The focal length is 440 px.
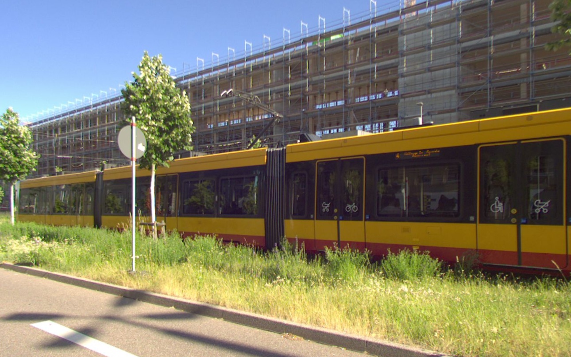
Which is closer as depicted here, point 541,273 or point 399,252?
point 541,273

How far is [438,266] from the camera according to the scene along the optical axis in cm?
928

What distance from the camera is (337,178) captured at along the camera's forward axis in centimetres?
1159

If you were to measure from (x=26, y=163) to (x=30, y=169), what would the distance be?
0.31 meters

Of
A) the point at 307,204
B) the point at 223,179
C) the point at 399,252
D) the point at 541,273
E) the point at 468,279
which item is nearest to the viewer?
the point at 541,273

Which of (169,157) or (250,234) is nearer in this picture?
(169,157)

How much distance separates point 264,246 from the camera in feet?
42.7

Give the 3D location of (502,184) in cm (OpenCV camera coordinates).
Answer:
(453, 13, 959)

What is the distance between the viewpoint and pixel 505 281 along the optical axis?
9265mm

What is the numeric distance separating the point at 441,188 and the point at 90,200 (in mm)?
16777

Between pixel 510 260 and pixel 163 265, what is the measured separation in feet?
22.7

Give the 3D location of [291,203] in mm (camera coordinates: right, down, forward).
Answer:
(163, 695, 12341)

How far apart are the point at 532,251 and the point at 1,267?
37.5 ft

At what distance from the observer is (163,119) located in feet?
37.7

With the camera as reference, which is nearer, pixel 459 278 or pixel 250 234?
pixel 459 278

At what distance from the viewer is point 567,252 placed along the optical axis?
8.28 metres

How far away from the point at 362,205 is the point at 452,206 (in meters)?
2.16

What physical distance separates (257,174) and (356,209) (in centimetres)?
329

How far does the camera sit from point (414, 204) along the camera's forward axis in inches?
406

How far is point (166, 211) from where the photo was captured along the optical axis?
1627 centimetres

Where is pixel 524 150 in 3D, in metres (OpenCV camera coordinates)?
(4.58, -0.51, 8.89)

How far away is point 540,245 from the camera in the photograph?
8.55 metres

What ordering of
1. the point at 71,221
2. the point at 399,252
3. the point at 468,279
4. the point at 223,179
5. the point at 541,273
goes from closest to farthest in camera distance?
the point at 541,273 < the point at 468,279 < the point at 399,252 < the point at 223,179 < the point at 71,221
